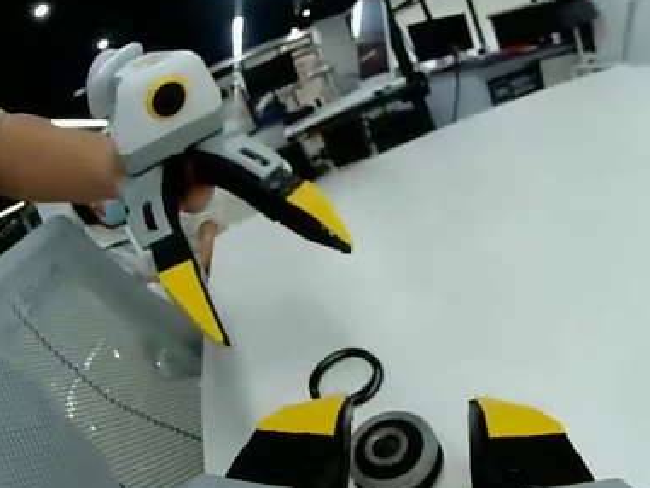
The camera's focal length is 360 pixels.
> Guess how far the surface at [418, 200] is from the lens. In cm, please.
Depth: 38.4 centimeters.
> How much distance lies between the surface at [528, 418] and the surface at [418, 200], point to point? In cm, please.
I get 32.8 centimeters.
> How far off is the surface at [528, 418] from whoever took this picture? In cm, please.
The depth is 7.5 centimeters.
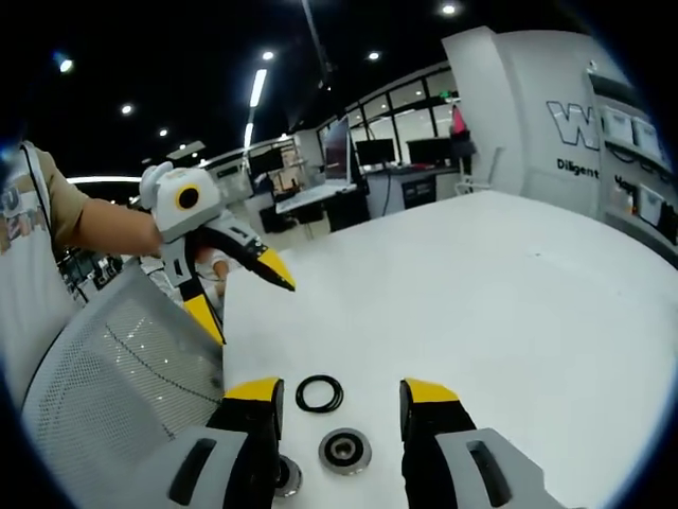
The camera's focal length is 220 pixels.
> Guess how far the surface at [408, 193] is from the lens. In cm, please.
Depth: 187.0 centimeters.
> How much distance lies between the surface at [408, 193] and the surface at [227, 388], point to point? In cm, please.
I get 198.0 centimeters.
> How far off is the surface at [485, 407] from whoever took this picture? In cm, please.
The depth is 14.7 centimeters.
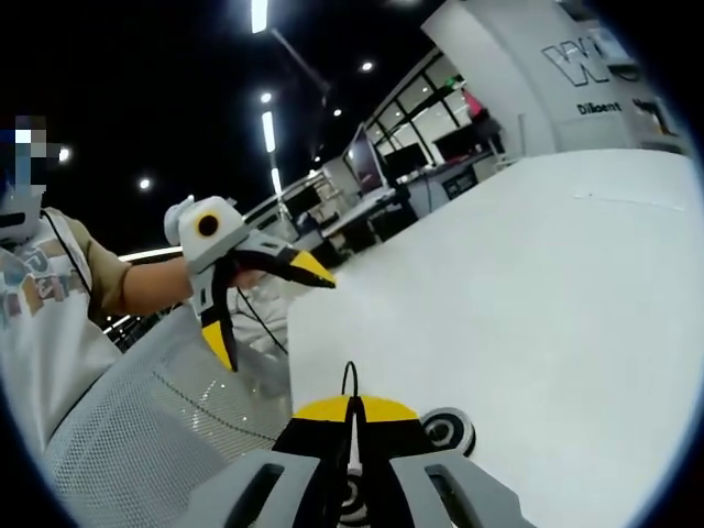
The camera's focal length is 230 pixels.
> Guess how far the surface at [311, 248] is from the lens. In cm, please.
Depth: 334.3 centimeters.
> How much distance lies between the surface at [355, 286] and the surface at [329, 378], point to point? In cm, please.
I get 22.8 centimeters.
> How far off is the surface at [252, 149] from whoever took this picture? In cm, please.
The depth is 280.9 centimeters.
